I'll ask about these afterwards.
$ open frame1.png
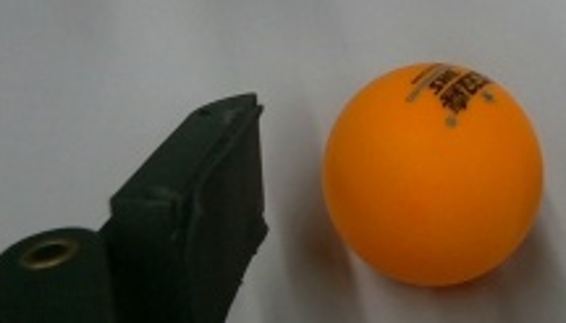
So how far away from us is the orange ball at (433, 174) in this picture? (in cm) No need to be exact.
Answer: 9 cm
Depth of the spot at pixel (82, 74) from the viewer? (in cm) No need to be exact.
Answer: 14 cm
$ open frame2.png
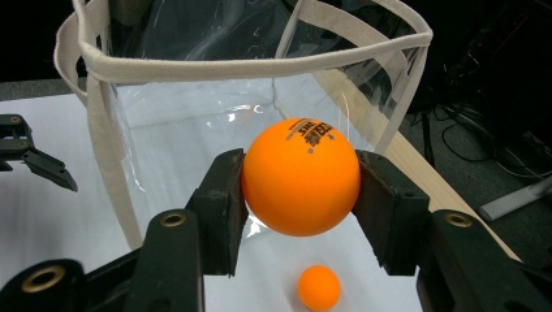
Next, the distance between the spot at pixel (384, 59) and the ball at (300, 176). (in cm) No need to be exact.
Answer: 28 cm
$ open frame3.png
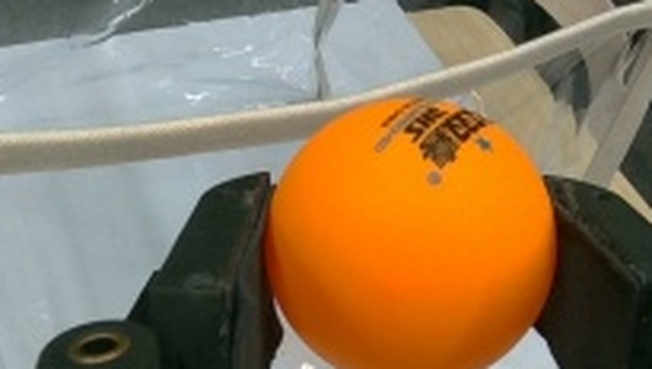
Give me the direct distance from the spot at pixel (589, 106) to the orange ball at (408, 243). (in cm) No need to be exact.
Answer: 24 cm
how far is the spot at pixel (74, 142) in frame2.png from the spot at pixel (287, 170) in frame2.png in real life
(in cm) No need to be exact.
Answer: 37 cm
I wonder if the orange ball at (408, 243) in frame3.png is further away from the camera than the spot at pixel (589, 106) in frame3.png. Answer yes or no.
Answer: no
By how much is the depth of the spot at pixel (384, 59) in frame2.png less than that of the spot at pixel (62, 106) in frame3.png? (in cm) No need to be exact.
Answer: 11 cm
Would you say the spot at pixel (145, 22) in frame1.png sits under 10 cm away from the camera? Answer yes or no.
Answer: no
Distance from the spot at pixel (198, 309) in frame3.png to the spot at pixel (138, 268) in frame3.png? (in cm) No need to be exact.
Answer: 31 cm
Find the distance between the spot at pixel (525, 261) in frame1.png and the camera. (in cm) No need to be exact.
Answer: 12 cm
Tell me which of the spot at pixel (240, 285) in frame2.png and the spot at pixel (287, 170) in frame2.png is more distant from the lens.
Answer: the spot at pixel (240, 285) in frame2.png
